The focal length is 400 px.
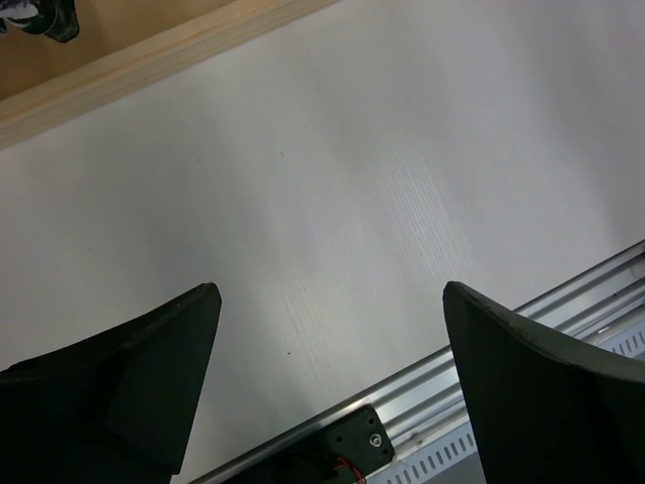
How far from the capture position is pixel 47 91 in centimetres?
33.7

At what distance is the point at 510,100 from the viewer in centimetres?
46.1

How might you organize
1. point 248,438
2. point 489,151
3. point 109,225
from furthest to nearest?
point 489,151
point 248,438
point 109,225

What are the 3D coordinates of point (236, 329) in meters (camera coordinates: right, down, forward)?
(-0.097, 0.092, 0.416)

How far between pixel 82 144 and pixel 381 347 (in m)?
0.376

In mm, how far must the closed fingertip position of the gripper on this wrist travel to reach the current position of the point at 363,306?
298

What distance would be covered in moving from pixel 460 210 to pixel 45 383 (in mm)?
445

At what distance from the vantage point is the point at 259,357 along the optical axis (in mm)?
422

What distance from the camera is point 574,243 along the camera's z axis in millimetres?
484

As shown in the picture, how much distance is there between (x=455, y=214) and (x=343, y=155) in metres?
0.146

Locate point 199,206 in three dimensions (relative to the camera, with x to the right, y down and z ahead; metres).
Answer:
(-0.132, -0.037, 0.405)

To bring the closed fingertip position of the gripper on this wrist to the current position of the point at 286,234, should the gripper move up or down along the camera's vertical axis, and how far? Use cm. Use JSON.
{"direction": "up", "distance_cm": 2.8}

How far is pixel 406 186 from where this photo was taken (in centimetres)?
44.3

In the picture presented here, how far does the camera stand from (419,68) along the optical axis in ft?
1.443

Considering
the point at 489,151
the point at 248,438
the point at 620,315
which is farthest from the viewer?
the point at 620,315

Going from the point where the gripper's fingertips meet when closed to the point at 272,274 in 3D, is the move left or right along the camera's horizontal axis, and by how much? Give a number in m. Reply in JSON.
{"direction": "left", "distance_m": 0.060}

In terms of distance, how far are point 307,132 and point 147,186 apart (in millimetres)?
173

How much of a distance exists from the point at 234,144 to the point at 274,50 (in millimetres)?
108

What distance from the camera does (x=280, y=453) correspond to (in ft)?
1.398

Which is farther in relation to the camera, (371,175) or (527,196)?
(527,196)

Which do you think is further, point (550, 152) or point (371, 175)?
point (550, 152)

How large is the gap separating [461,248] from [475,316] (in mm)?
356

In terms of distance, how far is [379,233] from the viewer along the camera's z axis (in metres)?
0.440

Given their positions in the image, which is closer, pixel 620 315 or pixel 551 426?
pixel 551 426

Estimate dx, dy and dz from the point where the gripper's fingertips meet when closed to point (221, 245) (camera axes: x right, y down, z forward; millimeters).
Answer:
(-112, -16, 261)

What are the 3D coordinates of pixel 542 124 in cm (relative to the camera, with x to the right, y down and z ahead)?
(25.9, -14.2, 47.0)

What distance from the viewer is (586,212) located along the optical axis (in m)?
0.485
